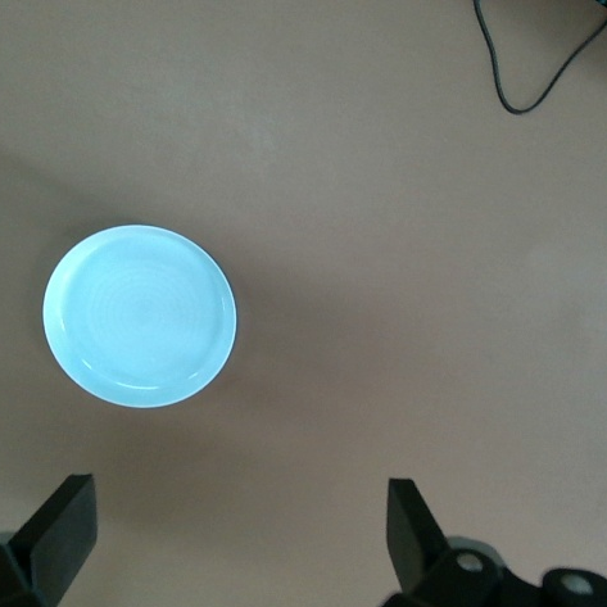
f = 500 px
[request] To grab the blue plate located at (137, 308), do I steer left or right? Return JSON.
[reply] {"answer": "left"}
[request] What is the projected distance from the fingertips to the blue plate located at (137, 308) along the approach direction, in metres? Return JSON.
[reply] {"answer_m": 0.342}
